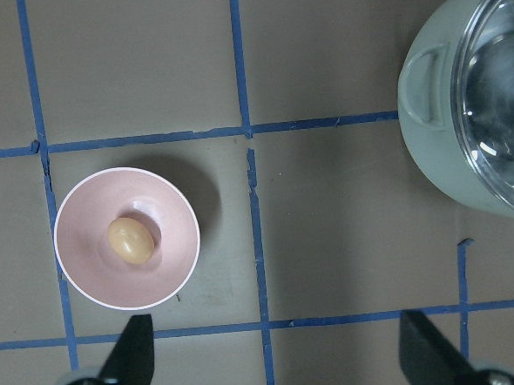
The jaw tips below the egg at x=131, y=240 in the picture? Yes.
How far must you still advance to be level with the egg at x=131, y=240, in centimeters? The egg at x=131, y=240 is 28.1 centimeters ahead.
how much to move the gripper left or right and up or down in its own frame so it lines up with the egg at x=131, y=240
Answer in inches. Go 5.4 inches left and 1.7 inches down.
